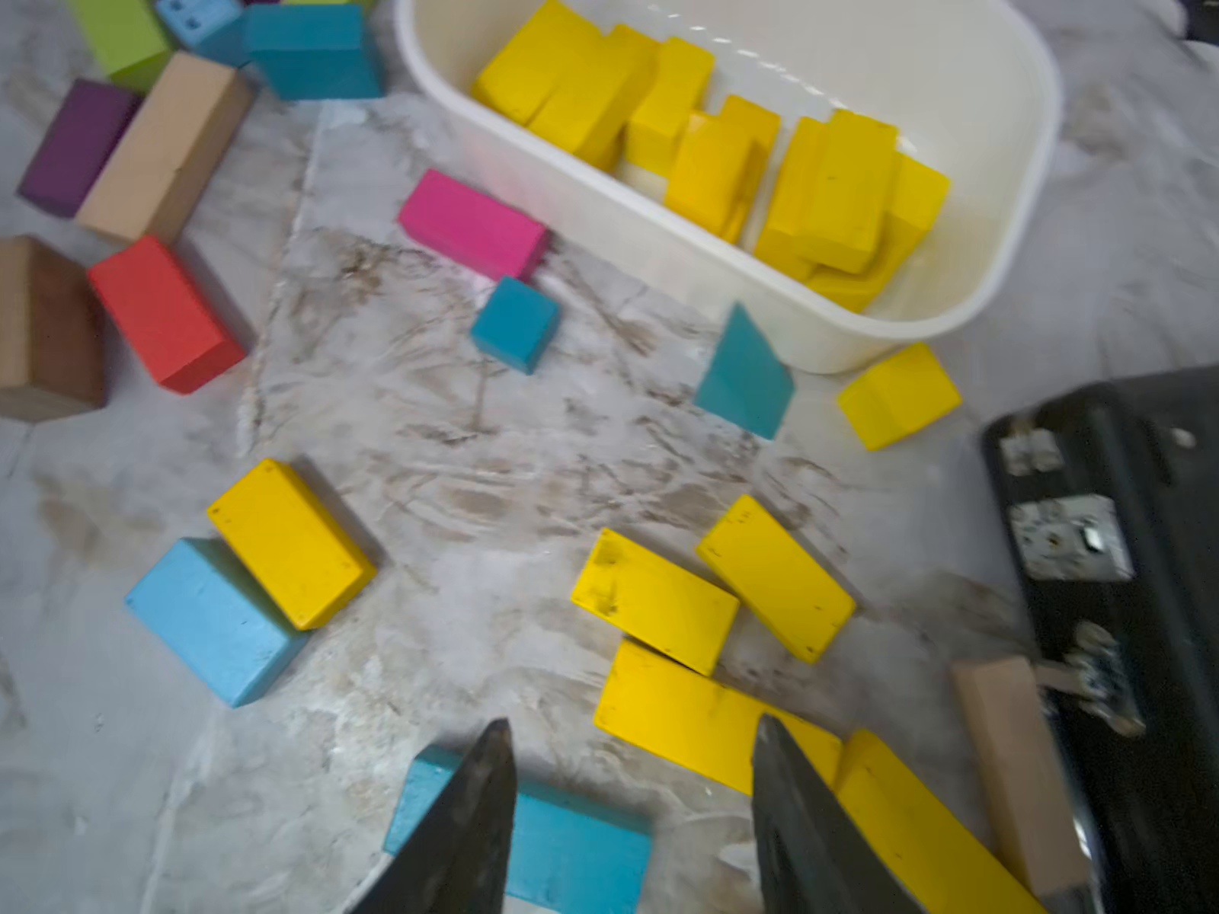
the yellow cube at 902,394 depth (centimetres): 20.8
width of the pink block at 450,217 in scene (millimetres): 30
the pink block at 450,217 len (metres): 0.062
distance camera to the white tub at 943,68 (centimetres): 23.2
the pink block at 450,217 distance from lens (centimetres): 22.7
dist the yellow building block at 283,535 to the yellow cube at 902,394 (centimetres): 24.8
